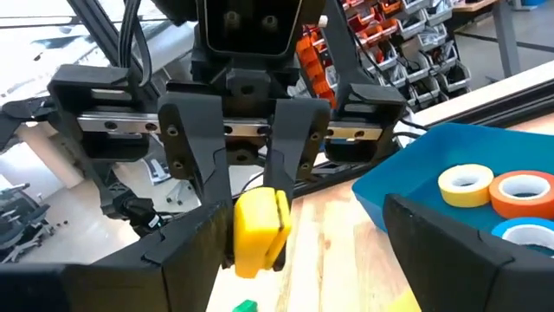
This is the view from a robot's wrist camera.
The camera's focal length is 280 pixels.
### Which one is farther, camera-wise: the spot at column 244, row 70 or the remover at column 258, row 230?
The spot at column 244, row 70.

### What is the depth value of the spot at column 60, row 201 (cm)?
Approx. 471.5cm.

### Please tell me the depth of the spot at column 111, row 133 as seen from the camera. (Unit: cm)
Approx. 16.5cm.

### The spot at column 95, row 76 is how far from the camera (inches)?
Approx. 5.1in.

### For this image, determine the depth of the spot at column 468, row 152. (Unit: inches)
Approx. 15.7in.

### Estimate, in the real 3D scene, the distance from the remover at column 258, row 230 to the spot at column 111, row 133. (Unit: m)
Approx. 0.122m.

